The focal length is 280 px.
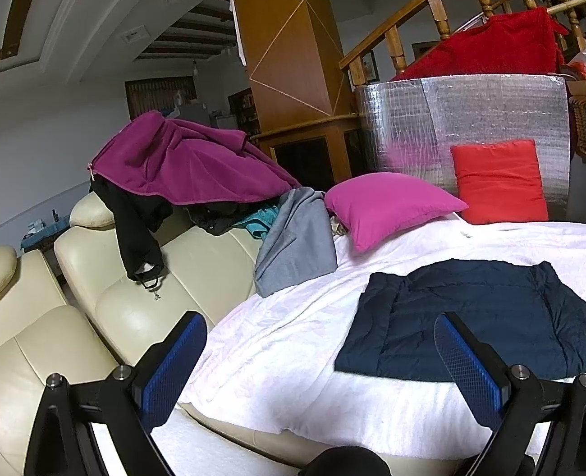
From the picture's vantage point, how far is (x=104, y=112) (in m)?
2.98

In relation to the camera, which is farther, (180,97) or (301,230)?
(180,97)

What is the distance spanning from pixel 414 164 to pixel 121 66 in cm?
408.3

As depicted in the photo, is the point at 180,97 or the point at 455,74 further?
the point at 180,97

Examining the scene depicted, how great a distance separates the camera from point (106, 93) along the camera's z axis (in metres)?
2.92

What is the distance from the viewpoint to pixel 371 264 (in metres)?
0.75

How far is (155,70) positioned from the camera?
3498 millimetres

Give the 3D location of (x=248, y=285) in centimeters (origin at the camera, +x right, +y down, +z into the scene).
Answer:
(-13.2, 13.8, 80.3)

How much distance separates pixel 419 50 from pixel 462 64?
3463mm

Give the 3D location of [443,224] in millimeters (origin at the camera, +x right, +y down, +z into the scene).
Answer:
(472, -43, 781)

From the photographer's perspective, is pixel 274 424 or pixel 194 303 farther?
pixel 194 303

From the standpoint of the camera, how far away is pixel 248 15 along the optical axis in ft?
3.17

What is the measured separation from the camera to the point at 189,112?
369.0cm

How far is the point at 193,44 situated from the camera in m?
3.34

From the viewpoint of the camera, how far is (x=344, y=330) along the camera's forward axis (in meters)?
0.56

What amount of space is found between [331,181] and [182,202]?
66.3cm

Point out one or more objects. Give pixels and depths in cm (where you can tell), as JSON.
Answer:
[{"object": "magenta fleece", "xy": [184, 160], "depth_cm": 71.6}, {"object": "silver foil panel", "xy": [477, 115], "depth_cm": 88.4}, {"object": "magenta pillow", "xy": [391, 210], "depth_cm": 74.2}, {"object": "black garment", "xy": [139, 232], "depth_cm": 60.3}, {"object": "red pillow", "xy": [499, 180], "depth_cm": 83.5}, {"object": "navy quilted jacket", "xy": [472, 322]}]

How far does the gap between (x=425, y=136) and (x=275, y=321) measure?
97.6 cm
